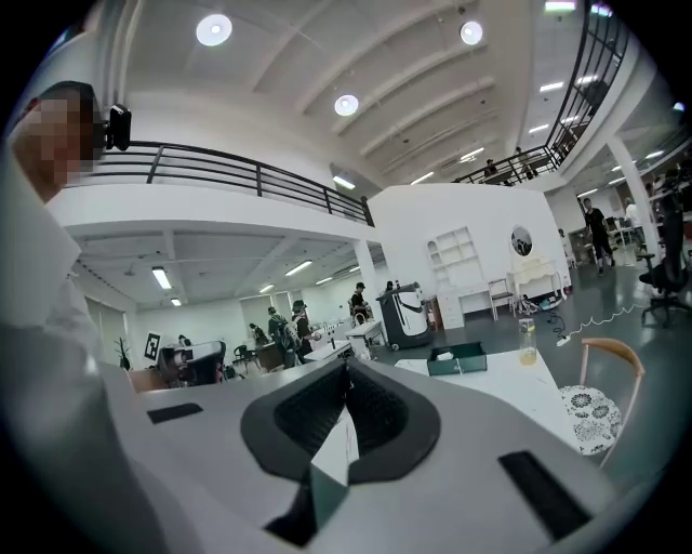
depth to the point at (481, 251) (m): 2.70
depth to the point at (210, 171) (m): 1.59
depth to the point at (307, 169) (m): 3.23
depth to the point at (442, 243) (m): 3.17
